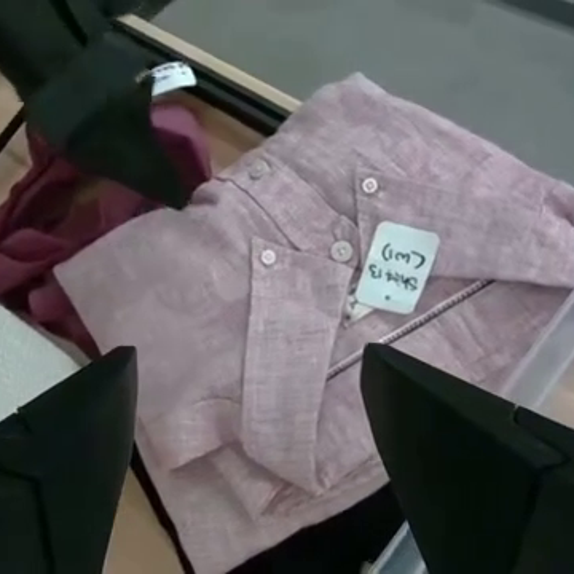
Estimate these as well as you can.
Under 40 cm from my fingertips to the pink shirt at (212, 286)?
A. Yes
B. No
A. Yes
Right or left: which way to slide the gripper toward the maroon cloth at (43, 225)?
A. right
B. left
B. left
